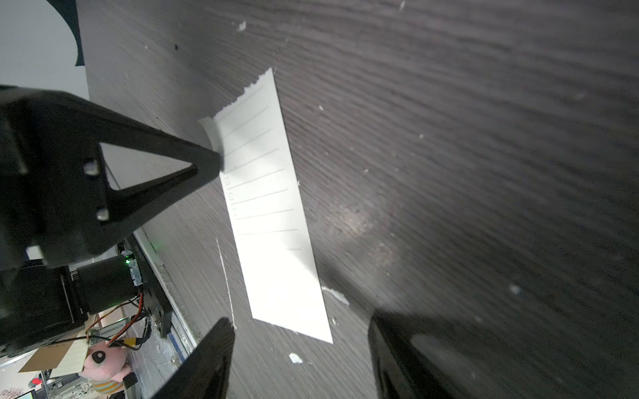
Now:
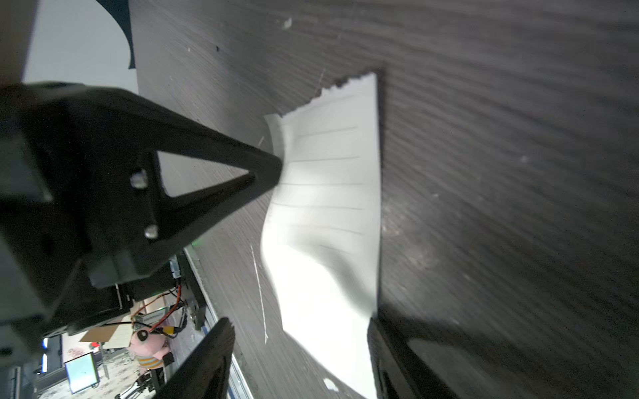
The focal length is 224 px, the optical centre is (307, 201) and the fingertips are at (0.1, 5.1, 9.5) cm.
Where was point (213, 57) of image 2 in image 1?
[171, 55]
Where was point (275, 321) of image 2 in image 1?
[243, 310]
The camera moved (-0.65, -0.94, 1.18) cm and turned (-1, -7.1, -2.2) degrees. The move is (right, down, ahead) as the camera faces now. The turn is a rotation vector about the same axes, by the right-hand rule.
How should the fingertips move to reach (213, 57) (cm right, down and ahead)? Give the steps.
Same point in image 1: (171, 55)
Lens distortion: small
Corrected for the turn = (171, 55) rotated by (1, 7.1, 2.2) degrees = (211, 54)
Parallax in y = 54 - 57 = -3 px, too small to triangulate
Estimated depth ~ 16.3 cm
Right of the camera ~ -6.9 cm
Down from the camera ~ -9.8 cm
From the fingertips = (right, down, depth) - fingertips = (-6.9, -9.8, 16.3) - (0.1, 5.1, 9.5) = (-7.0, -14.9, 6.8) cm
If I closed now, would that point be between the fingertips? no
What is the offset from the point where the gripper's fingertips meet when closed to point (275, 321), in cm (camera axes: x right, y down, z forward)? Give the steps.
Same point in image 1: (243, 310)
Lens distortion: small
Corrected for the turn = (243, 310) rotated by (1, 7.1, 2.2) degrees = (269, 300)
Parallax in y = 300 - 321 = -21 px
Pixels from centre = 300 - 201 = 99 px
Depth = (focal length * move down - pixels from centre * move ahead) / parallax = (224 * (-0.94) - 99 * 1.18) / (-21) = (-210.56 - 116.82) / (-21) = -327.38 / (-21) = 15.6 cm
Right of the camera ~ -2.2 cm
Down from the camera ~ 7.8 cm
From the fingertips = (right, down, depth) - fingertips = (-2.2, 7.8, 15.6) - (0.1, 5.1, 9.5) = (-2.3, 2.7, 6.1) cm
If I closed now, would that point be between the fingertips? no
